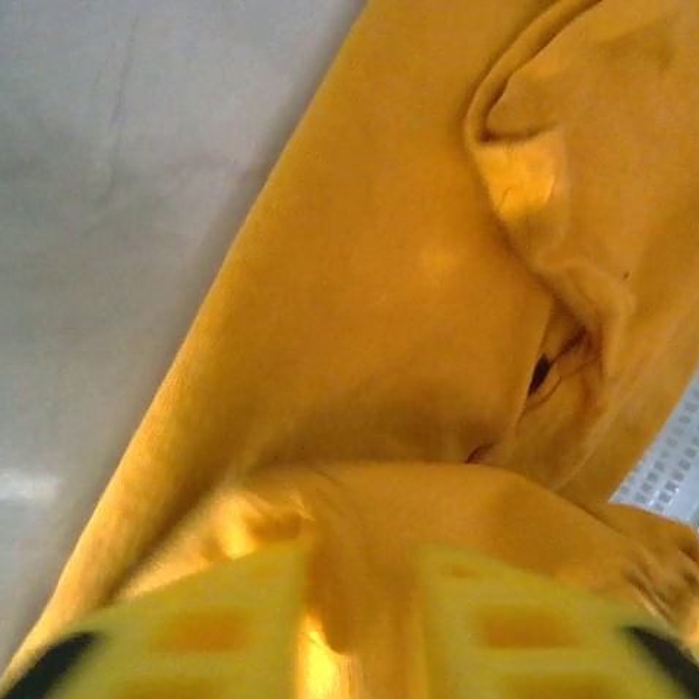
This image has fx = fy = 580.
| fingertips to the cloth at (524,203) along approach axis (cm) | 6.5 |
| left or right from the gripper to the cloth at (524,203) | right |
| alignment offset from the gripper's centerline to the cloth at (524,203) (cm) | 3.8 right, 4.5 up |
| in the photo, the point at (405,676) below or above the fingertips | below |
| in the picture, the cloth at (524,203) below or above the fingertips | above |
